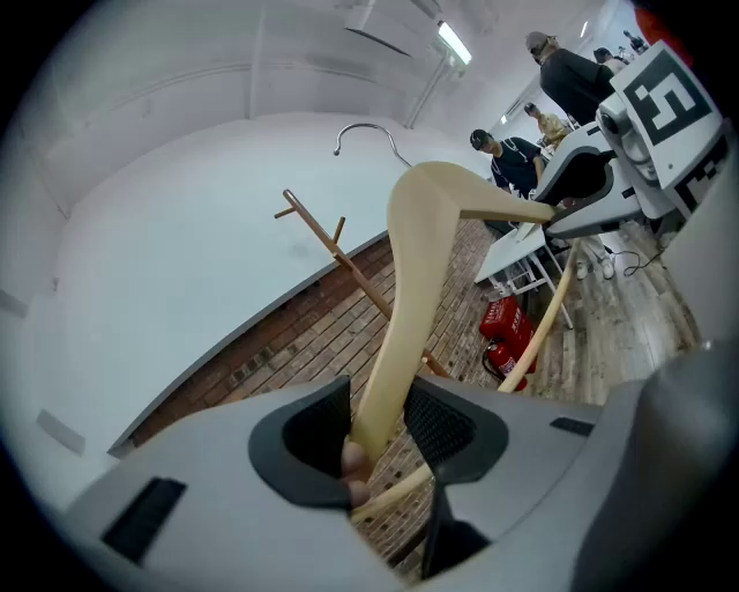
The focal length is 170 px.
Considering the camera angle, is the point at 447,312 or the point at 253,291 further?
the point at 447,312

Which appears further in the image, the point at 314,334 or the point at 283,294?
the point at 314,334

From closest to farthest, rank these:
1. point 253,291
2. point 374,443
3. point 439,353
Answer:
point 374,443 → point 253,291 → point 439,353

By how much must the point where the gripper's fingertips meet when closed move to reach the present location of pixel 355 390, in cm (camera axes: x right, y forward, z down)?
(-8.0, 58.1, 36.2)

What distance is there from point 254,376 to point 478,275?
63.38 inches

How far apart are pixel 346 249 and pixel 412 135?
2508 mm

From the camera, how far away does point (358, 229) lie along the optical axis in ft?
2.82

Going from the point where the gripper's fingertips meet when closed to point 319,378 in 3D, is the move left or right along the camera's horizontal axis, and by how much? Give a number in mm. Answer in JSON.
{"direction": "left", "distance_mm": 224}

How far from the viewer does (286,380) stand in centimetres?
61.4

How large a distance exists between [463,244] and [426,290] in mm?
1665

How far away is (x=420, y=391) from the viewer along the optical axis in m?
0.07

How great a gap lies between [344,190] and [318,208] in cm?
24.8

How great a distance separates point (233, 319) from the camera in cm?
50.3

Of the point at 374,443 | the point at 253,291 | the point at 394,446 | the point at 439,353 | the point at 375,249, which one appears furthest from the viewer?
the point at 375,249

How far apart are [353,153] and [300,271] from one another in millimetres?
1160

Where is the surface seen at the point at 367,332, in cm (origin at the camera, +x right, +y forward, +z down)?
(-1.9, 81.8, 18.5)

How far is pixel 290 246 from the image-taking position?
681 millimetres

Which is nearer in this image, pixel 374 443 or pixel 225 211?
pixel 374 443

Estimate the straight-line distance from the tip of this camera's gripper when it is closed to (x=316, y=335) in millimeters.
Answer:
680

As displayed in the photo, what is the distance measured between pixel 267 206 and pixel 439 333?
44.45 inches

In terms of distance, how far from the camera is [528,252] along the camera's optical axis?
0.89 m

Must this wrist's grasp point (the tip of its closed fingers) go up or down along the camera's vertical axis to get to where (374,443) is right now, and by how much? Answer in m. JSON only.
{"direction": "down", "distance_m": 0.030}

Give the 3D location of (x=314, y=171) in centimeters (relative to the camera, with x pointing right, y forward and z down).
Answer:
(-34.9, 91.4, -74.6)

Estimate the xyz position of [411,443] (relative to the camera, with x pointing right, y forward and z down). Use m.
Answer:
(0.189, 0.667, 0.711)

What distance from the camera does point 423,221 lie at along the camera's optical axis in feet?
0.32

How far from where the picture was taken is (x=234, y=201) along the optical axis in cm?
64.9

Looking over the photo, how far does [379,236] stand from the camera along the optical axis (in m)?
0.93
